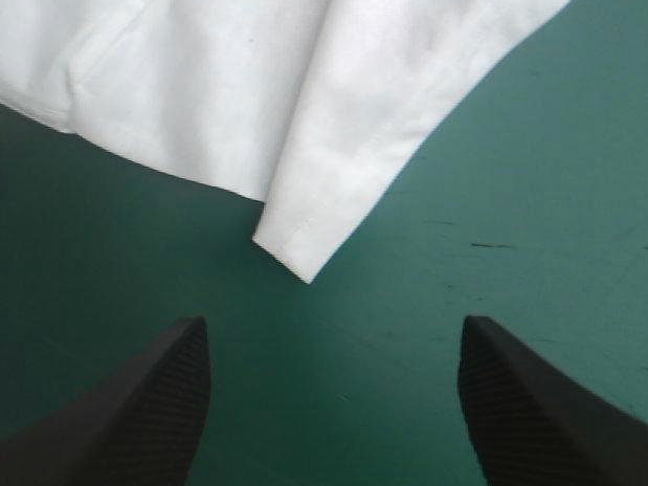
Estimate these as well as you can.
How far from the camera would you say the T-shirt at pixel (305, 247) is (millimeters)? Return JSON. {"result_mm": 225}
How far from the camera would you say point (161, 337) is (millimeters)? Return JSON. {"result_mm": 107}
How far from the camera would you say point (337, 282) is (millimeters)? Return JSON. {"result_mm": 236}
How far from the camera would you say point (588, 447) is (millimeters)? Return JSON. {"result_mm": 70}
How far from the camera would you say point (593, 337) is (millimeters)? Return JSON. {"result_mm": 255}
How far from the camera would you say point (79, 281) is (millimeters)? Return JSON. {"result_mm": 223}
